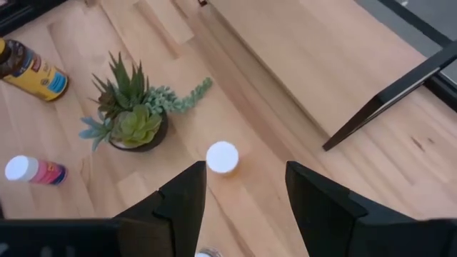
Sideways adjustment for the white cap at <21, 168>?
Options: 31.9 centimeters right | 31.9 centimeters left

31.9 centimeters left

